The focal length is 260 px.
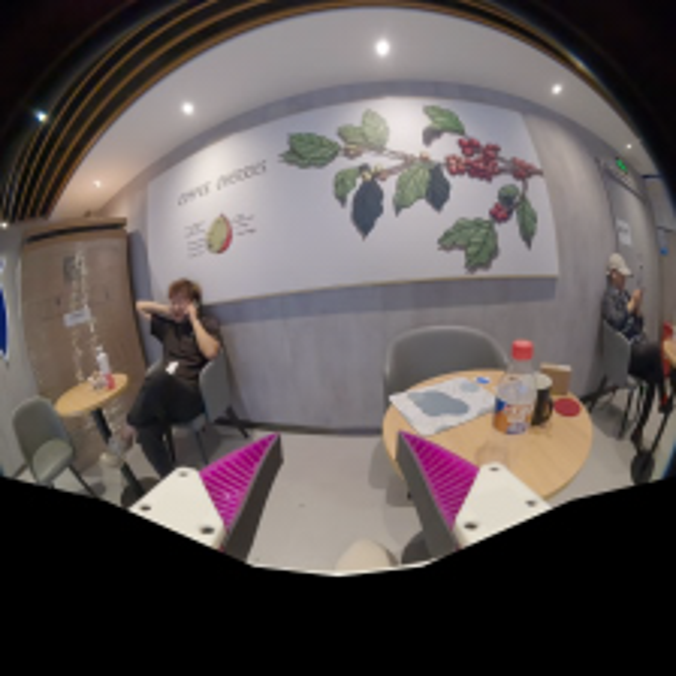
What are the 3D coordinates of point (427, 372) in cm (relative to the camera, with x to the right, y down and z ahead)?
(48.1, 19.6, 136.3)

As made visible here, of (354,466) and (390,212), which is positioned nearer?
(390,212)

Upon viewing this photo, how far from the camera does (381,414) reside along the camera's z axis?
1.73m

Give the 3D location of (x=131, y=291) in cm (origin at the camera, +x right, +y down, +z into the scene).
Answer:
(-172.6, -37.8, 166.6)

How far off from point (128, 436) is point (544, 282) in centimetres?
255.1

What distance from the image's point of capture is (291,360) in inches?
68.24

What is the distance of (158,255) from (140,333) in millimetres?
767

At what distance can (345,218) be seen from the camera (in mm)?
1375

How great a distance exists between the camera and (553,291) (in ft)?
4.15

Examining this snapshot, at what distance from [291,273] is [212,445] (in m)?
1.39

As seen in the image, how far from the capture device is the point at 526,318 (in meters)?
1.35

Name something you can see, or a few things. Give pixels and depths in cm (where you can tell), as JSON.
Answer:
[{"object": "grey chair", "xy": [445, 354], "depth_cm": 135.2}, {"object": "small table", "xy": [92, 393]}, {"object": "small white cup", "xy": [541, 399], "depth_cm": 43.3}, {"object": "person", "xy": [176, 348], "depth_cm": 147.2}, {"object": "round wooden table", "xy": [508, 460], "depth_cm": 31.9}, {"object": "bottle", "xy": [517, 387], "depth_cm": 28.6}]

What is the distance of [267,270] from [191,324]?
62.2cm

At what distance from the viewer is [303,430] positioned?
6.189 ft

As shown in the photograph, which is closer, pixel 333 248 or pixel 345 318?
pixel 333 248

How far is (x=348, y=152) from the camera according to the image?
125.3 centimetres

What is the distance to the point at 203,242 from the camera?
154.4 centimetres
